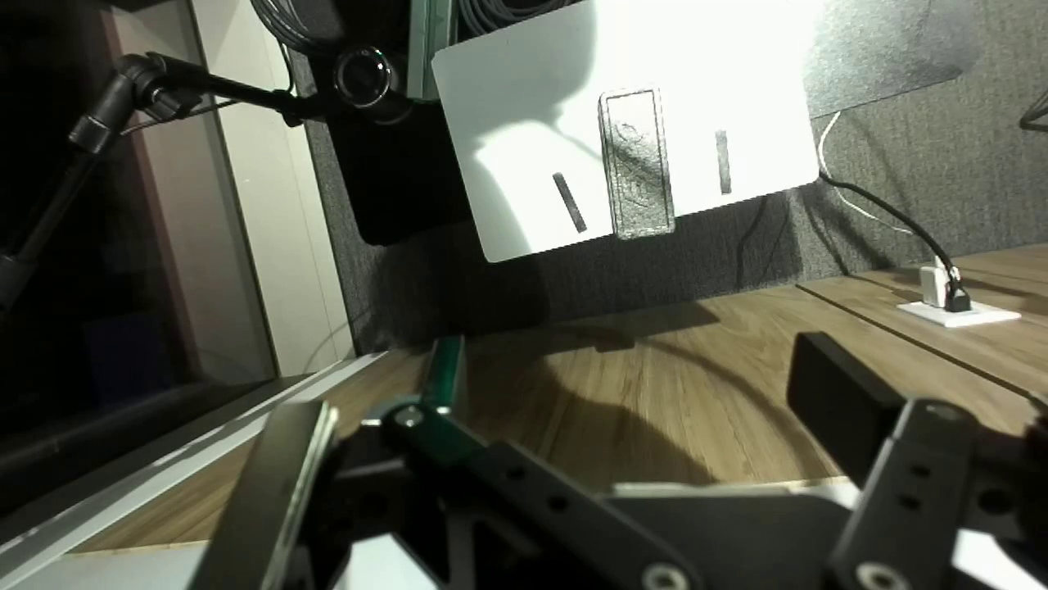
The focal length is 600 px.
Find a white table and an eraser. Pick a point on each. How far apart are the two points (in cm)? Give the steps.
White table: at (524, 97), depth ≈ 54.6 cm
Eraser: at (637, 164), depth ≈ 50.6 cm
Difference in the image plane ≈ 11.8 cm
Depth difference = 54.6 − 50.6 = 4.0 cm
Total distance = √(difference in the image plane² + depth difference²) = √(11.8² + 4.0²) = 12.5 cm
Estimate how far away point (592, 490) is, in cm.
52.2
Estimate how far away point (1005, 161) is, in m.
1.166
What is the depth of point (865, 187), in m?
1.225
